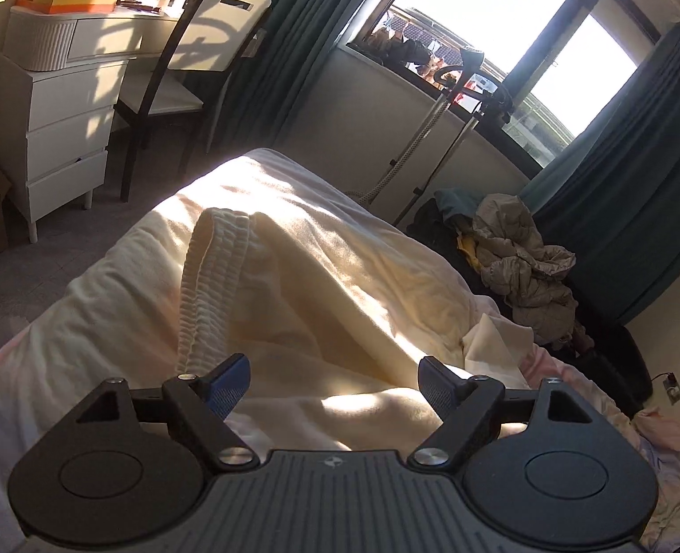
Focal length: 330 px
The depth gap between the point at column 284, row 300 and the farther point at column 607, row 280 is 119 cm.
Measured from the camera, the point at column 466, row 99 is 145 cm away.
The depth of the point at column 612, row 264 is 144 cm.
